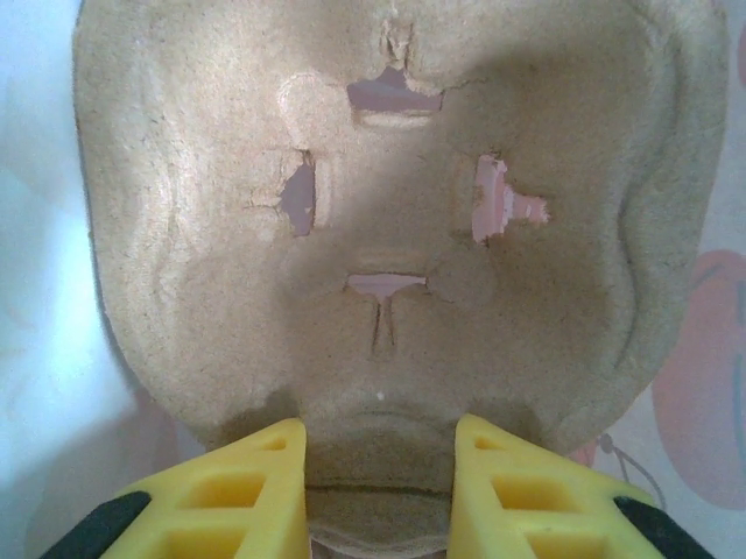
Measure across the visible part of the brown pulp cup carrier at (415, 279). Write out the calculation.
Actual size ≈ 10.4 cm
Opposite edges: (99, 279), (688, 279)
Apparent size = 688 - 99 = 589 px
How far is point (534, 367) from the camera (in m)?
0.092
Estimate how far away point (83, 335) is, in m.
0.081
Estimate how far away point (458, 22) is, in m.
0.080
